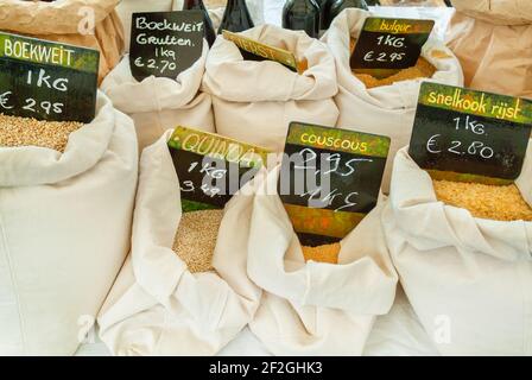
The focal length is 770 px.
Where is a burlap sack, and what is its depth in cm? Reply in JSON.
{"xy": [168, 280], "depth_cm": 122.0}
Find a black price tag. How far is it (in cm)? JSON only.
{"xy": [330, 179], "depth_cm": 130.0}
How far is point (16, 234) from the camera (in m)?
1.156
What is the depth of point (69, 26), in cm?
138.5
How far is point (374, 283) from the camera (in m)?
1.209
